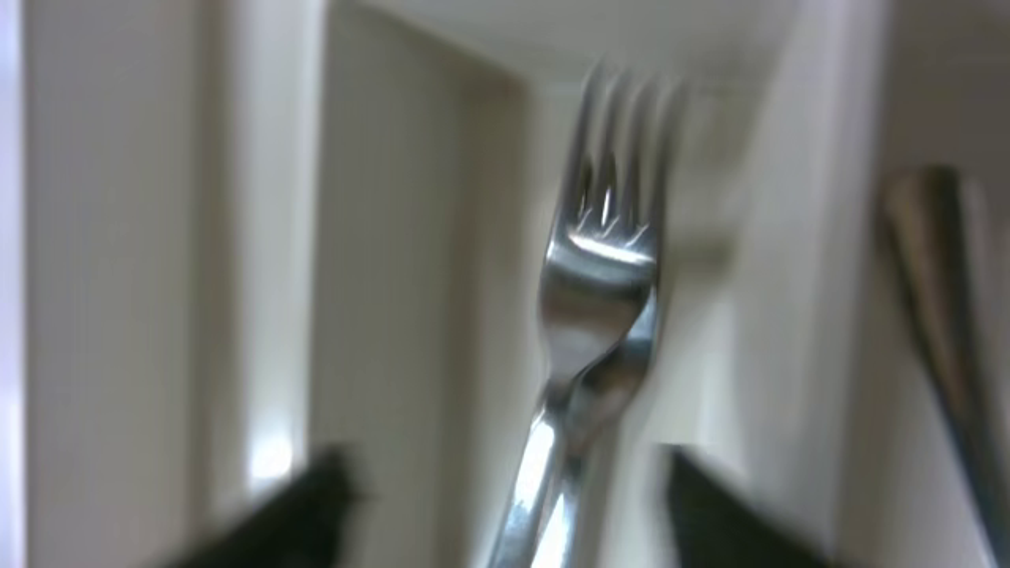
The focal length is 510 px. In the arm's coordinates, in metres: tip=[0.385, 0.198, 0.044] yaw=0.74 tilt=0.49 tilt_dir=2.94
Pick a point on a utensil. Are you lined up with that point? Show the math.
Utensil: pixel (944, 330)
Spot straight below the gripper: (553, 402)
Gap right in the picture: about 0.087 m
Gap up in the picture: about 0.024 m
Picture right, in the arm's axes = (cos(yaw), sin(yaw)) = (cos(0.74), sin(0.74)) = (0.738, 0.674)
Picture up, in the arm's axes = (-sin(yaw), cos(yaw)) = (-0.674, 0.738)
Move = gap right * picture right + gap up * picture up = 0.087 * (0.738, 0.674) + 0.024 * (-0.674, 0.738) = (0.048, 0.076) m
New position = tip + move = (0.385, 0.198) + (0.048, 0.076) = (0.433, 0.274) m
Length of the move = sqrt(0.048^2 + 0.076^2) = 0.090 m
Lined up (within 0.02 m)? 0.090 >= 0.02, so no
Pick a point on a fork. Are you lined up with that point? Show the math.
Fork: pixel (605, 243)
Spot straight below the gripper: (553, 402)
Gap right in the picture: about 0.014 m
Gap up in the picture: about 0.044 m
Picture right, in the arm's axes = (cos(yaw), sin(yaw)) = (cos(0.74), sin(0.74)) = (0.738, 0.674)
Picture up, in the arm's axes = (-sin(yaw), cos(yaw)) = (-0.674, 0.738)
Move = gap right * picture right + gap up * picture up = 0.014 * (0.738, 0.674) + 0.044 * (-0.674, 0.738) = (-0.019, 0.042) m
New position = tip + move = (0.385, 0.198) + (-0.019, 0.042) = (0.366, 0.240) m
Length of the move = sqrt((-0.019)^2 + 0.042^2) = 0.046 m
Lined up (within 0.02 m)? 0.046 >= 0.02, so no
